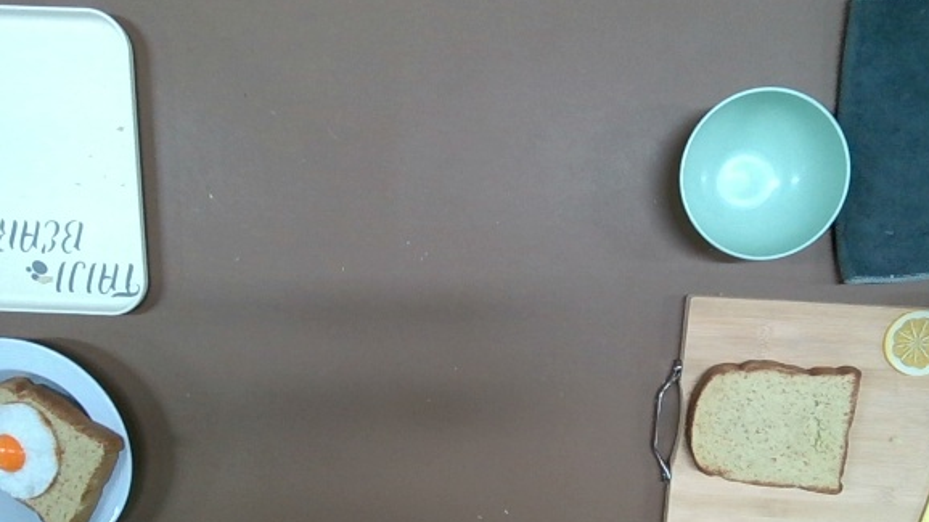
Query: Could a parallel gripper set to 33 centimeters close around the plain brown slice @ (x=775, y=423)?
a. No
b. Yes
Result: b
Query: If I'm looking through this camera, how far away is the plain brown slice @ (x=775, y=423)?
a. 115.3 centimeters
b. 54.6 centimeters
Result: b
